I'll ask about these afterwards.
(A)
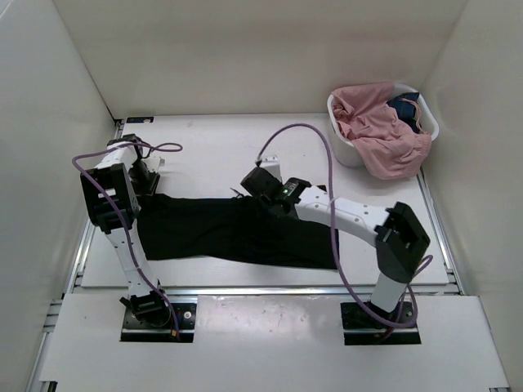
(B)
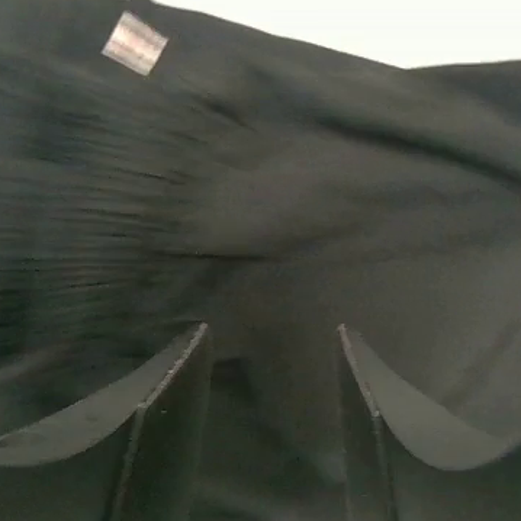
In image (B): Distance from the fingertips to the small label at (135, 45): 13.4cm.
